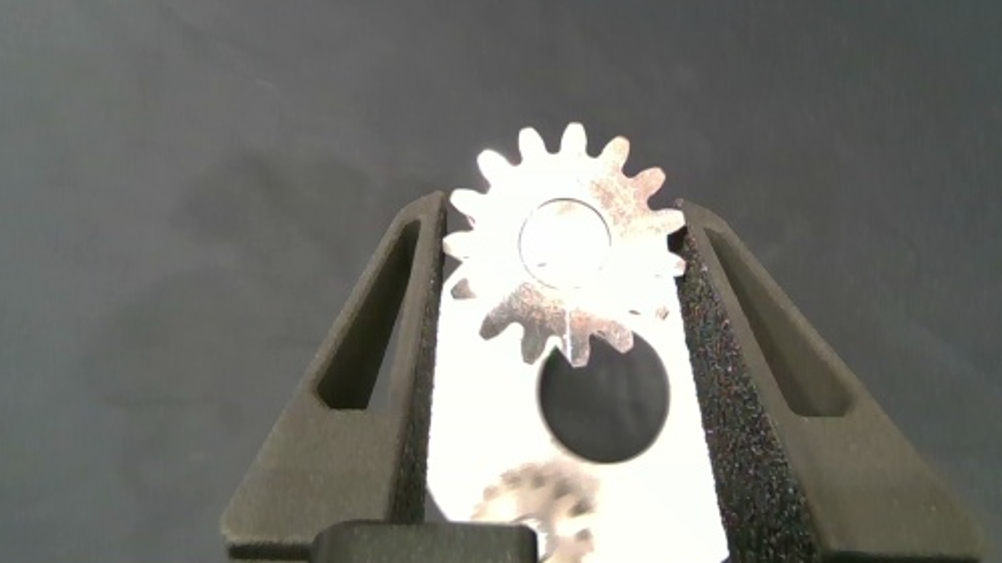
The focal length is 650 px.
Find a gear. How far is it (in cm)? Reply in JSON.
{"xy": [564, 255], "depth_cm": 11.2}
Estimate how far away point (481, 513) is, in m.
0.228
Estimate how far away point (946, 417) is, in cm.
24.5
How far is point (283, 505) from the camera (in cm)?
6.7
